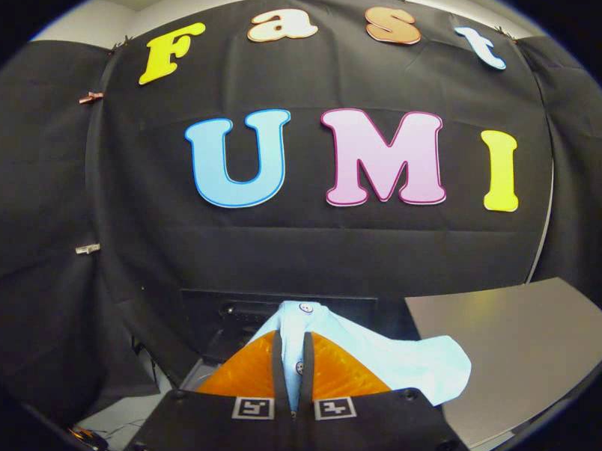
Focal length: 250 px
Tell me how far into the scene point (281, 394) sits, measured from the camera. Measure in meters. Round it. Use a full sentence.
The distance from the camera to point (281, 394) is 0.07 meters.
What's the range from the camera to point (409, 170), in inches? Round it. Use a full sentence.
From where the picture was taken, point (409, 170) is about 25 inches away.
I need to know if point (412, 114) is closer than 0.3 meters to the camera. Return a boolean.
false
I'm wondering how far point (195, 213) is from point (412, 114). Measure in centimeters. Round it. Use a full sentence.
The Euclidean distance from point (412, 114) to point (195, 213) measures 75 centimeters.
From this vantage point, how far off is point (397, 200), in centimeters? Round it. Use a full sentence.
The camera sees point (397, 200) at a depth of 66 centimeters.
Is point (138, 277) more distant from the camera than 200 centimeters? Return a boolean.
false
